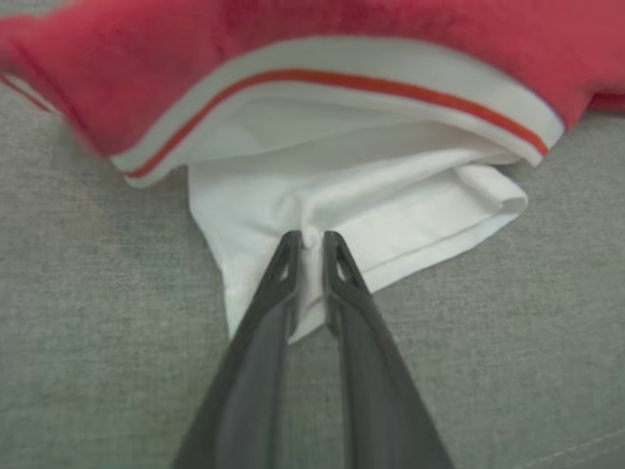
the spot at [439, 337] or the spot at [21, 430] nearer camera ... The spot at [21, 430]
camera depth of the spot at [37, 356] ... 78 mm
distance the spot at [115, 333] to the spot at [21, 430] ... 30 mm
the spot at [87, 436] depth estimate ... 76 mm
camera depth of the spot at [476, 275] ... 113 mm
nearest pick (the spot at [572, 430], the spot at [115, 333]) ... The spot at [115, 333]
